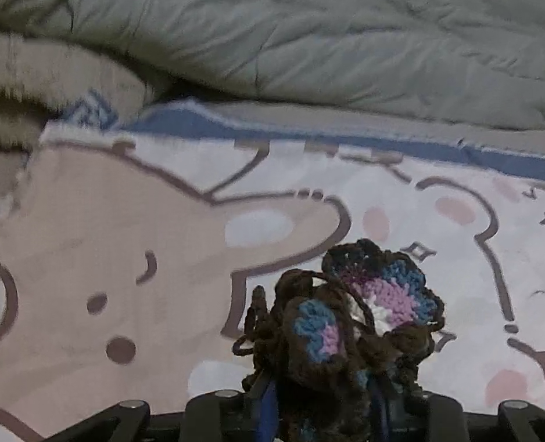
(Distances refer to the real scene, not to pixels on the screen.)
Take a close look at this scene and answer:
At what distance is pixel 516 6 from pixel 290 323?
106.8 centimetres

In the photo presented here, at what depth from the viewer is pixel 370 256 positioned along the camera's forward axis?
159 mm

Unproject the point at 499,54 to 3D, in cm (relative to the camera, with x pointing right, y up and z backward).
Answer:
(41.3, 33.0, -69.3)

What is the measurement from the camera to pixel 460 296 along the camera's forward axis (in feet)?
1.183

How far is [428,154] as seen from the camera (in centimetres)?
54.6

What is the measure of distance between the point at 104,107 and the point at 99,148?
0.103 m

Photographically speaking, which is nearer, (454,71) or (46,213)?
(46,213)

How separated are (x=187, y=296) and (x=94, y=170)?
18.6 cm

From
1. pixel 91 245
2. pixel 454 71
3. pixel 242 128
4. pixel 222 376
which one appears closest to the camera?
pixel 222 376

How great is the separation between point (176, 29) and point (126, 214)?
0.956 feet

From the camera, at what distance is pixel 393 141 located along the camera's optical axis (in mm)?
566

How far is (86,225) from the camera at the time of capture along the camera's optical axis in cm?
39.0

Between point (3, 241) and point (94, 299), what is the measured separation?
4.37 inches

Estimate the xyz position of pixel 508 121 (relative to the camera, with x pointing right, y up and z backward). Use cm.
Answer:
(41.6, 19.2, -68.2)

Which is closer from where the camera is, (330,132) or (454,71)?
(330,132)

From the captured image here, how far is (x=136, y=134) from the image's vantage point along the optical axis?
1.541 ft

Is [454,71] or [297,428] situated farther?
[454,71]

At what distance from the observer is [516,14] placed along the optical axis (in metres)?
0.829

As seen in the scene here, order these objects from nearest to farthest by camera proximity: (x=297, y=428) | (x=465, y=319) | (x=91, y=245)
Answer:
(x=297, y=428), (x=465, y=319), (x=91, y=245)

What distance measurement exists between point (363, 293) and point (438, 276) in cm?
26.0

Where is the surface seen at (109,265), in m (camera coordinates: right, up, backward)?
(-0.146, -0.036, -0.366)

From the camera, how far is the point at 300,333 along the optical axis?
0.406 feet

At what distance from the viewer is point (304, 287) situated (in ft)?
0.465
